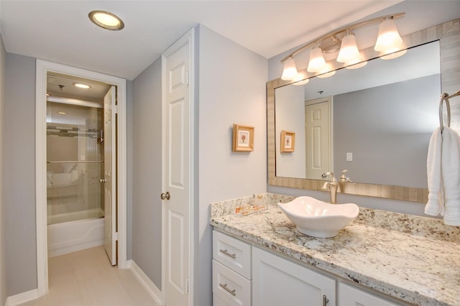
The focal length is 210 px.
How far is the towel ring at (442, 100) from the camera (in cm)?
94.5
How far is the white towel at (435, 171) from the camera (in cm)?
88.4
